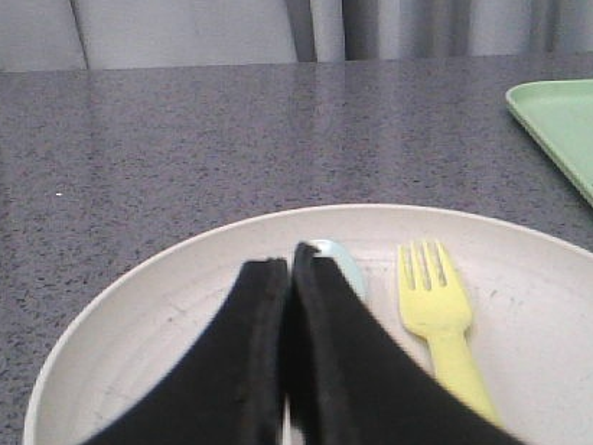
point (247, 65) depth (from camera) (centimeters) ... 63.6
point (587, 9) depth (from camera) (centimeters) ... 62.9
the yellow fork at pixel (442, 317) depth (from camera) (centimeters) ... 26.5
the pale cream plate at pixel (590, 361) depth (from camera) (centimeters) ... 24.7
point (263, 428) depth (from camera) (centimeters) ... 7.6
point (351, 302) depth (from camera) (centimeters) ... 10.4
